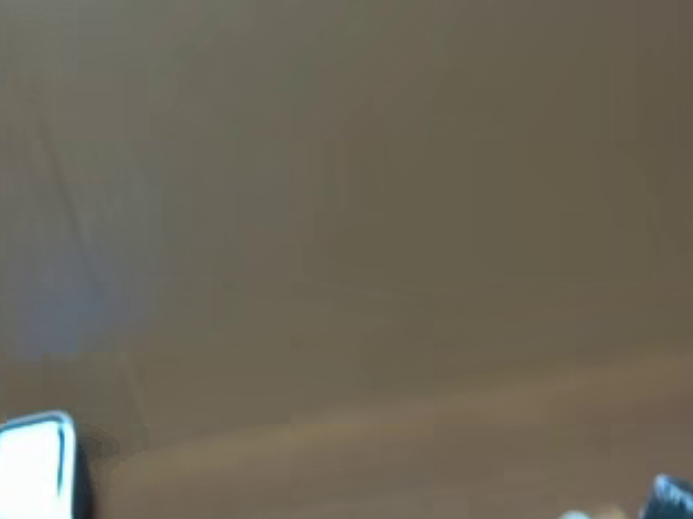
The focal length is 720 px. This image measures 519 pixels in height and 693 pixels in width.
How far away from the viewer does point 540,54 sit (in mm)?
649

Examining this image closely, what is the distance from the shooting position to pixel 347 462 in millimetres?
704

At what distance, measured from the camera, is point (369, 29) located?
24.49 inches

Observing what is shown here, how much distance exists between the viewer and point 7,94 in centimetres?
60.6

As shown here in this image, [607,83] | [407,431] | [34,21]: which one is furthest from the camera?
[407,431]

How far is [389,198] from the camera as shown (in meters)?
0.691

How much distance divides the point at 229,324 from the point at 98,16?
319mm

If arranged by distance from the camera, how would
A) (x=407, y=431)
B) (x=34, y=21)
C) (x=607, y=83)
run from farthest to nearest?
1. (x=407, y=431)
2. (x=607, y=83)
3. (x=34, y=21)

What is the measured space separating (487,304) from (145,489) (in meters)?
0.394

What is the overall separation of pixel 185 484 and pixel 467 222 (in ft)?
1.247

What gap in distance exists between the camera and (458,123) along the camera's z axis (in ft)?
2.188

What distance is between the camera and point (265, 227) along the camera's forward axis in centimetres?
68.9

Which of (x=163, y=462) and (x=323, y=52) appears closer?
(x=323, y=52)

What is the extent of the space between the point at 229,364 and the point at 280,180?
0.685ft

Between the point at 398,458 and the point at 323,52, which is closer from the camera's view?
the point at 323,52

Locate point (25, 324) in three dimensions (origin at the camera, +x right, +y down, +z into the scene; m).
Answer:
(-0.325, 0.066, 0.704)

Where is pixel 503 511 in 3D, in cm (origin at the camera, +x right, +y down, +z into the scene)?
(13.0, 21.2, 62.0)

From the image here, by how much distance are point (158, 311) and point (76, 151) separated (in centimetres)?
17.9

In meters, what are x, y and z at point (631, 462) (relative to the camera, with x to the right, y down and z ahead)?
(0.246, 0.176, 0.648)

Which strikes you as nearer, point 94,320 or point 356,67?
point 356,67

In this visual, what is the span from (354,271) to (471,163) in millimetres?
154

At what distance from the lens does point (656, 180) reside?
71.6 centimetres

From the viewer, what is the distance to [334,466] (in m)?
0.700
